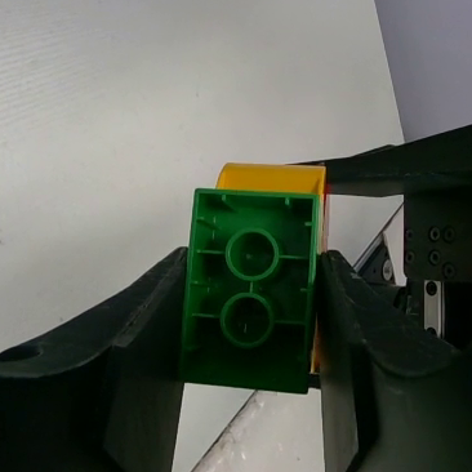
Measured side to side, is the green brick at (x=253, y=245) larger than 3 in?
No
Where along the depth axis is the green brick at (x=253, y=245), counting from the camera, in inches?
Close to 5.1 in.
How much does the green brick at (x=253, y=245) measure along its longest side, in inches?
Estimated 1.9 in.
